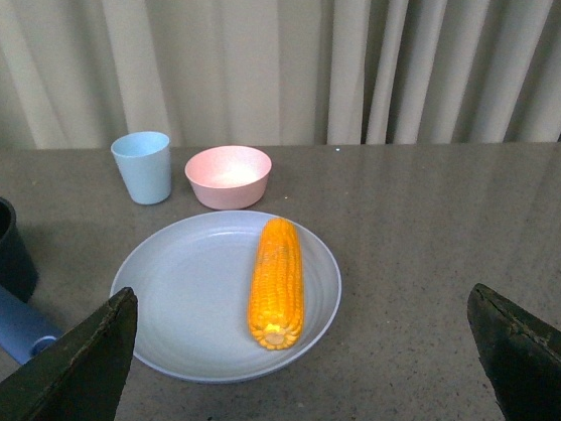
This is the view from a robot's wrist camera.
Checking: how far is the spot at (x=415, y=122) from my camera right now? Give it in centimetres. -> approximately 69.0 centimetres
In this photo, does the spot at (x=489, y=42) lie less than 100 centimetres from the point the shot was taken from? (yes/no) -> yes
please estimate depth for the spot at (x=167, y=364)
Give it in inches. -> approximately 13.1 inches
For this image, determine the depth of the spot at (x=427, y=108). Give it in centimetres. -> approximately 69.6 centimetres
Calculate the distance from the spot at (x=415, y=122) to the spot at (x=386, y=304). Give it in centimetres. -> approximately 39.6 centimetres
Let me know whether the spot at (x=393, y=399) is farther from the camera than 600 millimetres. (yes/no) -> no
